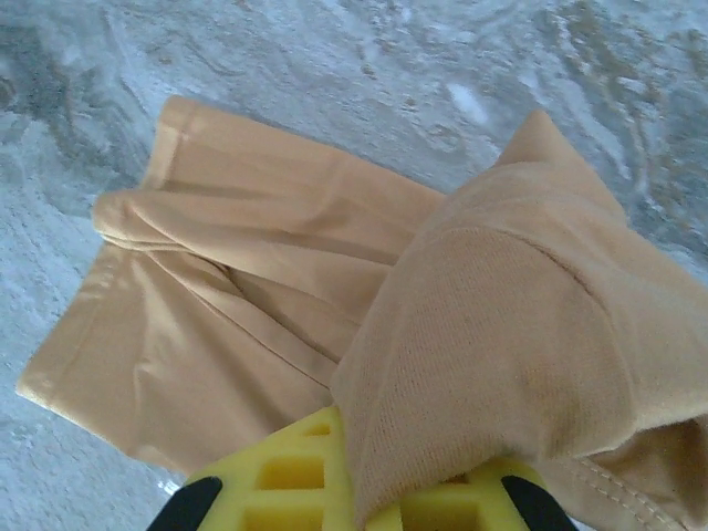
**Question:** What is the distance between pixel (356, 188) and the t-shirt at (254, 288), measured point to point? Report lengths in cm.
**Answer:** In the real scene, pixel (356, 188) and the t-shirt at (254, 288) are separated by 8.3 cm, point to point.

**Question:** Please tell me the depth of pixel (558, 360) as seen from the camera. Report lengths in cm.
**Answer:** From where the picture was taken, pixel (558, 360) is about 7.4 cm away.

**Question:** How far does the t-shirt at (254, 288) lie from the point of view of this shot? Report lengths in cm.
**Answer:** Measured from the camera, the t-shirt at (254, 288) is 24.6 cm away.

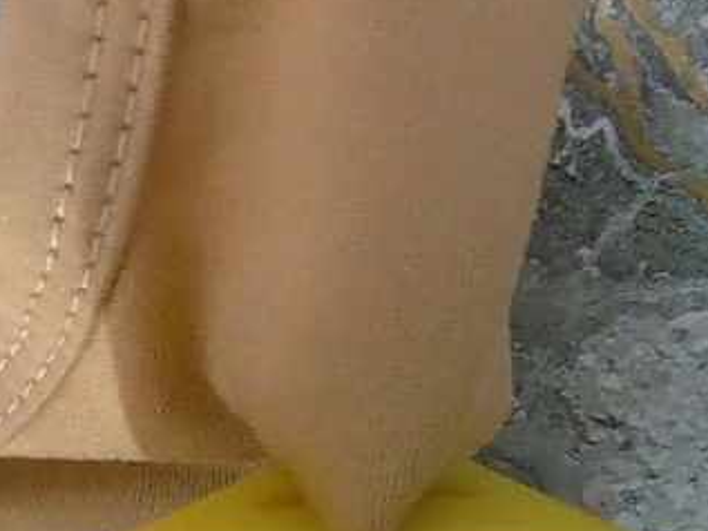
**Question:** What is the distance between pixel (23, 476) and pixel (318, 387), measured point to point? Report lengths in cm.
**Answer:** In the real scene, pixel (23, 476) and pixel (318, 387) are separated by 5.7 cm, point to point.

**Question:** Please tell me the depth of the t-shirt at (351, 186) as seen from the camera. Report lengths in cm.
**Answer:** From where the picture was taken, the t-shirt at (351, 186) is about 6.9 cm away.

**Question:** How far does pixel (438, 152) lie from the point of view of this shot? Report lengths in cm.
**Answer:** Measured from the camera, pixel (438, 152) is 6.9 cm away.

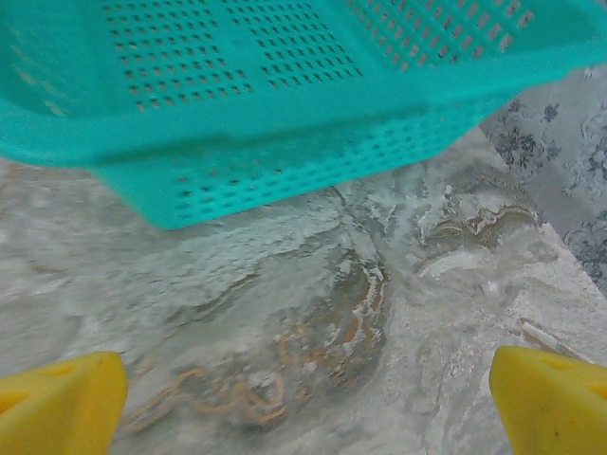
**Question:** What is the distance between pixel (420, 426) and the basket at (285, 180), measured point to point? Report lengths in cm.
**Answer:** In the real scene, pixel (420, 426) and the basket at (285, 180) are separated by 13.0 cm, point to point.

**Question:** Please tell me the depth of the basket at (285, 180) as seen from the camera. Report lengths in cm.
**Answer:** From where the picture was taken, the basket at (285, 180) is about 18.3 cm away.

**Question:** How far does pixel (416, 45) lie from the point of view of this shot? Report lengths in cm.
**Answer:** Measured from the camera, pixel (416, 45) is 26.1 cm away.

